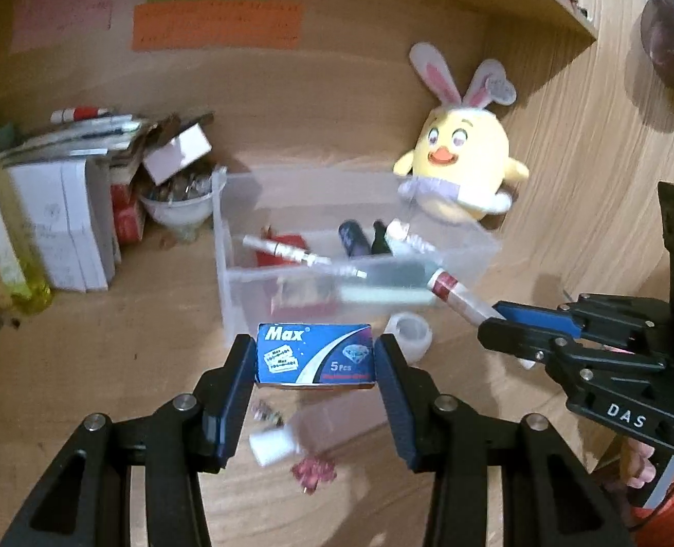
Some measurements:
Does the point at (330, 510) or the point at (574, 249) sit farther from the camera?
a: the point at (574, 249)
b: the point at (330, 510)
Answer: a
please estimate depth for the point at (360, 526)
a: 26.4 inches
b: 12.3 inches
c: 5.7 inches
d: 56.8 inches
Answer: c
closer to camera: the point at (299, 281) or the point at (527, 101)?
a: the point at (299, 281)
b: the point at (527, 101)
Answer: a
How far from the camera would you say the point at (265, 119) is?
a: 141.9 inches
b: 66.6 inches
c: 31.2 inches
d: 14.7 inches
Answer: d
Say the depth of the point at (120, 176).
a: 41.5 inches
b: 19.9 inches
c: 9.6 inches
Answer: c
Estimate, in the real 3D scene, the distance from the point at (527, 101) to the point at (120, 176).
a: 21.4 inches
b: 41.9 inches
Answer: a
